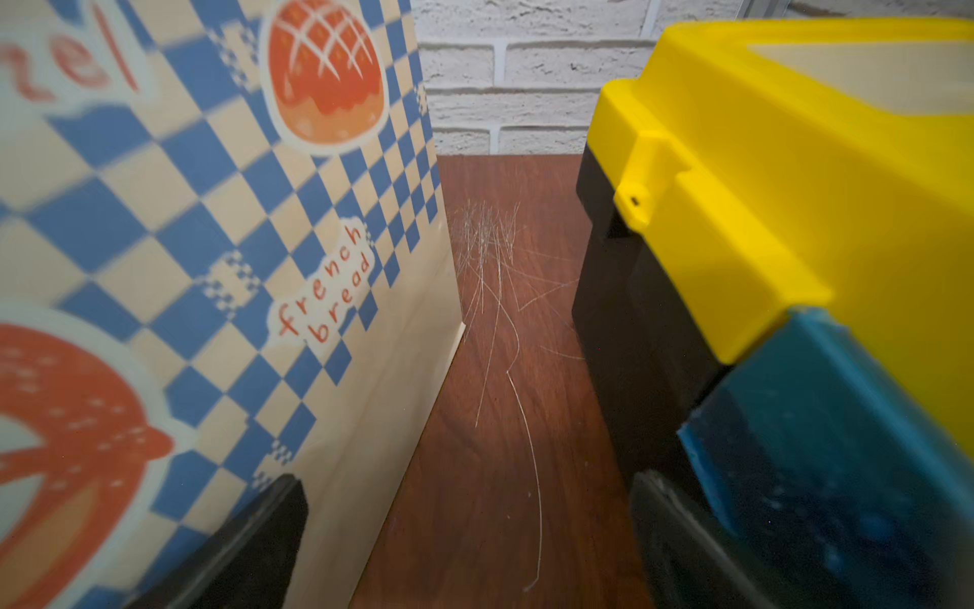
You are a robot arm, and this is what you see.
Identify whether the tall white checkered paper bag at (231, 326) is left or right of the gripper in the image. -> left
In the wrist cam, what up/down offset separates the end effector's pointing axis from the tall white checkered paper bag at (231, 326)? -> 0.045 meters up
Robot, how far forward along the tool axis is the tall white checkered paper bag at (231, 326) from your fingertips? -> ~0.008 meters
